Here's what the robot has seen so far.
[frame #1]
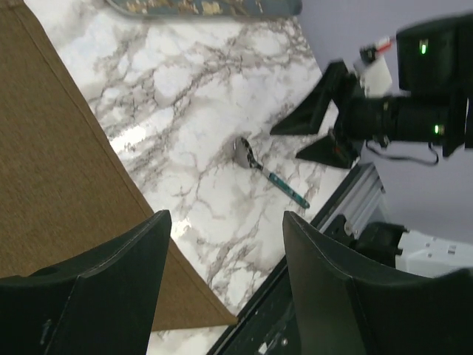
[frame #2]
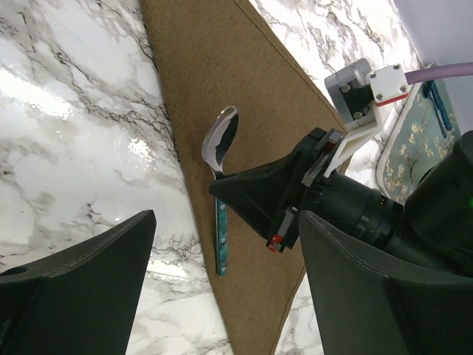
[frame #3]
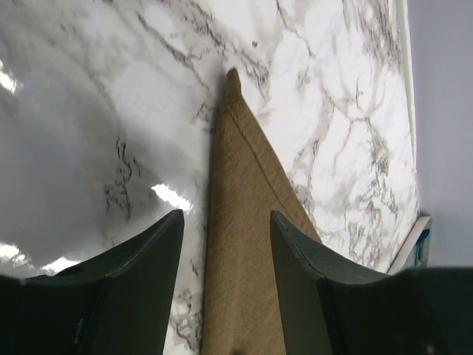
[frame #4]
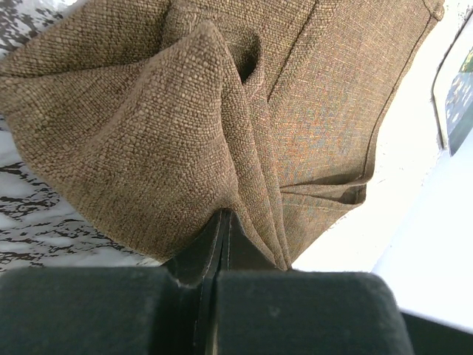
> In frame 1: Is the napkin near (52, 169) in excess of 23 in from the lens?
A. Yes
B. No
B.
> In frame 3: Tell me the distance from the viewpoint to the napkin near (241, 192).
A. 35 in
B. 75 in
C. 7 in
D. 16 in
C.
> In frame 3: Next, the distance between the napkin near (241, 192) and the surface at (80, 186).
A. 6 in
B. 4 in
B.
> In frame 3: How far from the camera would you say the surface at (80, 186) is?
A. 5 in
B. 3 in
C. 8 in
A.
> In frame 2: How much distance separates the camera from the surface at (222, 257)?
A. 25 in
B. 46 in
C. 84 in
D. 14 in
D.
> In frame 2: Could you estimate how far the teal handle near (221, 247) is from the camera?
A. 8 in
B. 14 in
B.
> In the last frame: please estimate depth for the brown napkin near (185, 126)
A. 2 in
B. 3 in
B.
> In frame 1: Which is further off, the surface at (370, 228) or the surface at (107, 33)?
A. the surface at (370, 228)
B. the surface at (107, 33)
A.
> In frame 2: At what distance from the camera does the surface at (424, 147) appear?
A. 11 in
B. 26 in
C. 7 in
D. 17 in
B.
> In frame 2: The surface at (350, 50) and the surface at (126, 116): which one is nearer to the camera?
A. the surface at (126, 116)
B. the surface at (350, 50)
A.
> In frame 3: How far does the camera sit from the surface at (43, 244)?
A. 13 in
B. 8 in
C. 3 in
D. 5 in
D.
